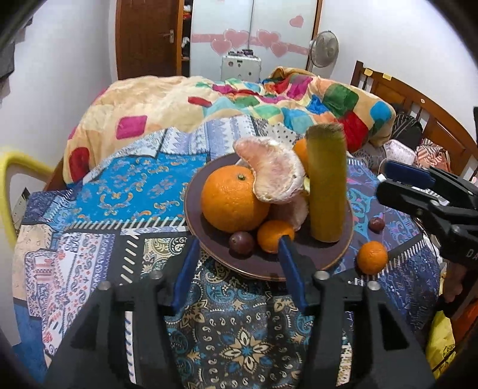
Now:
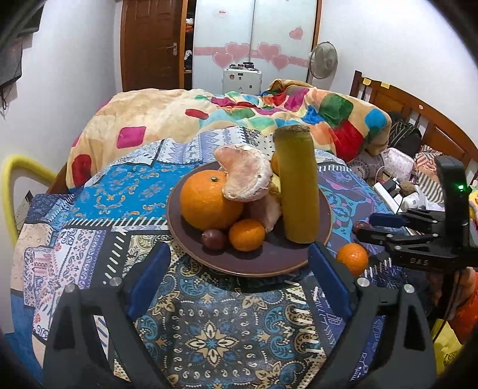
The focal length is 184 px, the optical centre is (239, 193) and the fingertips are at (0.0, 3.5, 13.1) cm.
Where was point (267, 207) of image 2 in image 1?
[295, 206]
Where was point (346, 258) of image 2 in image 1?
[369, 256]
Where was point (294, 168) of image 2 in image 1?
[326, 167]
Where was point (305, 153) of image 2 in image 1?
[340, 152]
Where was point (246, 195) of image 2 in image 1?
[283, 197]
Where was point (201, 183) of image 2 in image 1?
[227, 182]
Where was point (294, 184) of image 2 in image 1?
[326, 183]
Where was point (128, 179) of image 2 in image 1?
[134, 174]
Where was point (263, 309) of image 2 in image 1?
[295, 310]
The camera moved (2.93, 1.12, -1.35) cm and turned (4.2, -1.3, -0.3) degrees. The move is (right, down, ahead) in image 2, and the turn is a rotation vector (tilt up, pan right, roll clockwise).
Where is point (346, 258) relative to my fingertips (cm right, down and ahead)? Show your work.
In image 1: (369, 256)
Lens distortion: too large to triangulate
Estimated depth: about 14.7 cm
Right of the camera: about 10.2 cm
Down from the camera: about 6.3 cm
From the fingertips = (right, down, depth) - fingertips = (10.2, 6.3, 14.7) - (0.0, 3.5, 13.1) = (10.2, 2.8, 1.6) cm
If I closed now, would that point be between the fingertips? no
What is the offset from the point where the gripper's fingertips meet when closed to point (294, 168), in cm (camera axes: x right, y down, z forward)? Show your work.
In image 1: (326, 167)
Lens distortion: too large to triangulate
Estimated depth: about 15.0 cm
Right of the camera = (x - centre x) * depth / focal length = (294 - 239) * 15.0 / 184 = 4.5 cm
Down from the camera = (y - centre y) * depth / focal length = (168 - 193) * 15.0 / 184 = -2.0 cm
From the fingertips = (right, down, depth) - fingertips = (4.5, -2.0, 15.0) - (0.0, 3.5, 13.1) = (4.5, -5.5, 1.9) cm
If I closed now, would that point be between the fingertips? no
